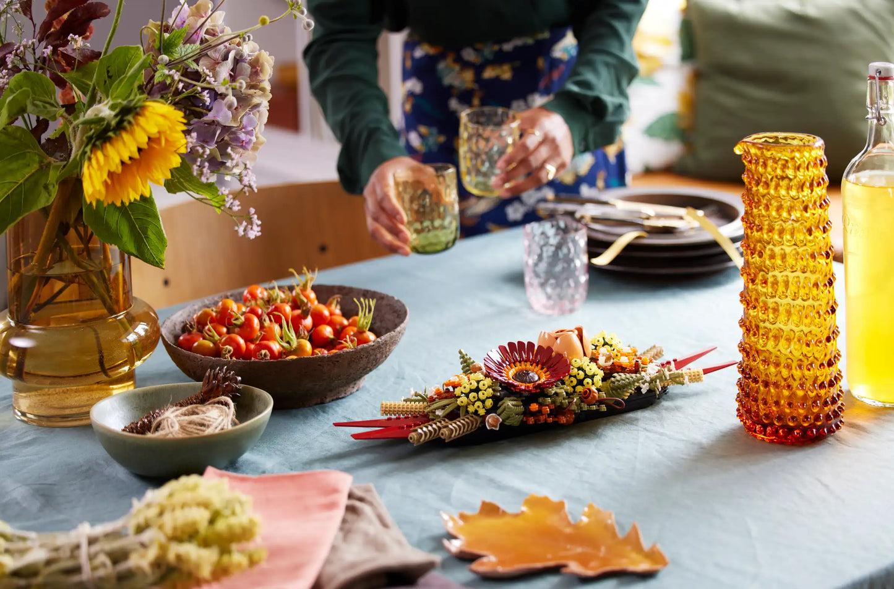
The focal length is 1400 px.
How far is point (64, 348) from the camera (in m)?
1.24
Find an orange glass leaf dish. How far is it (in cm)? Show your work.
Position in the image: (548, 542)
Opposite edges: (448, 531), (662, 552)
Span in the image = √((662 − 448)² + (552 − 531)²) = 215 px
Physical span ≈ 15.9 cm
Distance = focal length × physical span / span in the image = 1400 × 15.9 / 215 = 103.5 cm
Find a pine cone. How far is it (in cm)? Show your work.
Position in the image: (206, 394)
Opposite edges: (122, 431), (237, 375)
Span in the image = √((237 − 122)² + (431 − 375)²) = 128 px
Physical span ≈ 10.9 cm
Distance = focal length × physical span / span in the image = 1400 × 10.9 / 128 = 119.2 cm
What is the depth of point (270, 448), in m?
1.21
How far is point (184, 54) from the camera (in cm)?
117.2
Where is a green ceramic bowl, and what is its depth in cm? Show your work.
Position in the image: (176, 448)
Opposite edges: (96, 432), (265, 425)
Span in the image = √((265 − 96)² + (432 − 425)²) = 169 px
Physical span ≈ 13.7 cm
Distance = focal length × physical span / span in the image = 1400 × 13.7 / 169 = 113.5 cm
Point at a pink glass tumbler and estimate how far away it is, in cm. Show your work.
Position in the image: (556, 265)
Opposite edges: (555, 218), (557, 313)
Span in the image = √((557 − 555)² + (313 − 218)²) = 95 px
Physical span ≈ 10.4 cm
Distance = focal length × physical span / span in the image = 1400 × 10.4 / 95 = 153.3 cm
